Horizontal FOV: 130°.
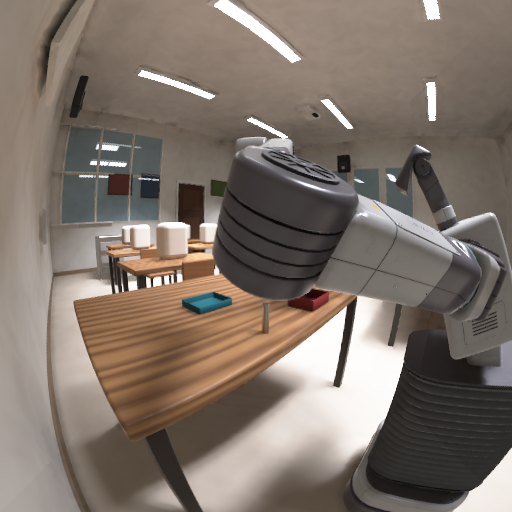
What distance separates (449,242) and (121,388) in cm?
57.3

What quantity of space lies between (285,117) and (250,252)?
6717mm

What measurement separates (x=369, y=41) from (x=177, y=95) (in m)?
4.194

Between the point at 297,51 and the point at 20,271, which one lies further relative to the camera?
the point at 297,51

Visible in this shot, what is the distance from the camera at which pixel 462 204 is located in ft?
15.237

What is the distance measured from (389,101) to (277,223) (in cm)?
607.7

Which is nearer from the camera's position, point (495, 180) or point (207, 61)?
point (207, 61)

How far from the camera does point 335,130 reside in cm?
611.4

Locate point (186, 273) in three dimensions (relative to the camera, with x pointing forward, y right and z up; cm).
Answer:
(175.4, -55.7, -14.0)

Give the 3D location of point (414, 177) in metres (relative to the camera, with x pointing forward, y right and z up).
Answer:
(5.587, 4.960, 2.457)

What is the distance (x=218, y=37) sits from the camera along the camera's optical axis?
2.396 m

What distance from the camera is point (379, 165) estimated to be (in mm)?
6299

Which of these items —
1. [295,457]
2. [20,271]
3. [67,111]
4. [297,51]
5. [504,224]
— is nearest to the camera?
[295,457]

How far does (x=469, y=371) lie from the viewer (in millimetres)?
325

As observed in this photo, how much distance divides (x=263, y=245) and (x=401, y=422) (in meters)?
0.662

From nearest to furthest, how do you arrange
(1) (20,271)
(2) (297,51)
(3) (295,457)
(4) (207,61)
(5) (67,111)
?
(3) (295,457), (1) (20,271), (2) (297,51), (4) (207,61), (5) (67,111)

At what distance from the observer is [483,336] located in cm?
27.1

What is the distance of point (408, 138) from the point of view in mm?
5457

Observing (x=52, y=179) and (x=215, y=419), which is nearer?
(x=215, y=419)

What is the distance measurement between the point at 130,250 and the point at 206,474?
9.678 ft

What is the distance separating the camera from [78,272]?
435.1 cm

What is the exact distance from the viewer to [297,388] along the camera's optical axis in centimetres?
131.0

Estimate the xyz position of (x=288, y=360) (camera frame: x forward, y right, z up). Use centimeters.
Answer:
(166.1, 25.9, -83.2)
